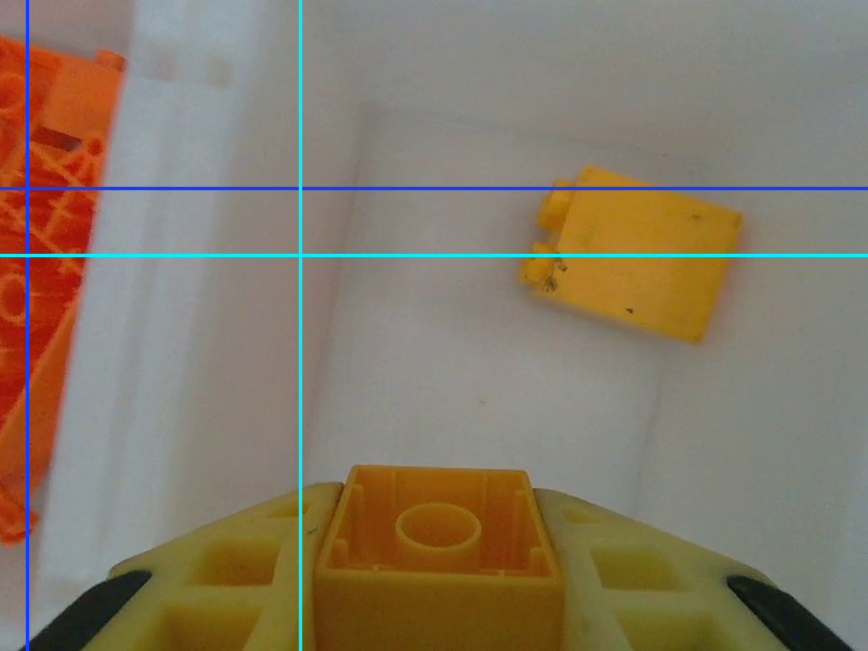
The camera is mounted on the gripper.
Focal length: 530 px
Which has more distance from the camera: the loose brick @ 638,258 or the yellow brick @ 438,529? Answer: the loose brick
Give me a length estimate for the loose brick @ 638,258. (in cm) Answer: 5.0 centimeters
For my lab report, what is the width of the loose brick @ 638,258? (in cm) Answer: 3.3 centimeters
